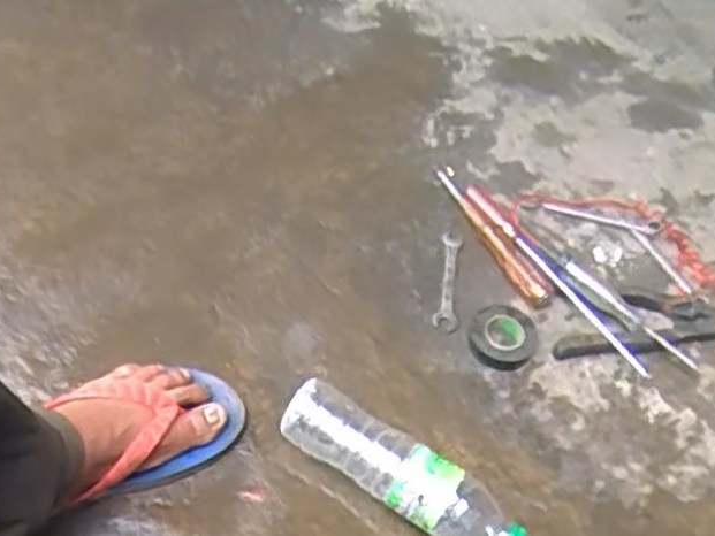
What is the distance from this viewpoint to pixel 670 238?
0.94 m

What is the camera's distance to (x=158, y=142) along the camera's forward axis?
3.070 feet

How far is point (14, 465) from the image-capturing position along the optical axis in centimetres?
55.4

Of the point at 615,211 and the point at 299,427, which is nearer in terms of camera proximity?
the point at 299,427

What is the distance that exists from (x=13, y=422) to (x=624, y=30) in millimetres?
935

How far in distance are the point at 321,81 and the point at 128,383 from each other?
483 mm

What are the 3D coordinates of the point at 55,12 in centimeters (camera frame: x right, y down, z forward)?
(-38.7, -32.9, 106.5)

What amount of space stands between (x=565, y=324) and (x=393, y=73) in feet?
1.29

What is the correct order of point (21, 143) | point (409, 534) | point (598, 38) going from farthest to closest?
point (598, 38) → point (21, 143) → point (409, 534)

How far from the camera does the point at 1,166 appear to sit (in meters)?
0.89

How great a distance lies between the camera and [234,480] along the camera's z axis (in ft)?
2.38

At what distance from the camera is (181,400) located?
0.72 metres

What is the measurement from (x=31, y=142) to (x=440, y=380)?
0.51m

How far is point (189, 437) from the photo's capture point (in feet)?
2.33

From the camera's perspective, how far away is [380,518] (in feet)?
2.38

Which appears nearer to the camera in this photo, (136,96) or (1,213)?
(1,213)

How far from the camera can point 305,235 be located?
89.1 cm

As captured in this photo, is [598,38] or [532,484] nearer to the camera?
[532,484]

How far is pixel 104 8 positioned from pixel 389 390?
637 mm

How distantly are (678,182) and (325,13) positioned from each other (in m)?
0.49

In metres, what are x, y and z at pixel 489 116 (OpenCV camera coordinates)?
(0.160, -0.184, 1.032)

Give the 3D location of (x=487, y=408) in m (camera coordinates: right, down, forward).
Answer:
(0.121, 0.131, 0.793)

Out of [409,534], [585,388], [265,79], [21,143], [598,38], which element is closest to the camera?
[409,534]
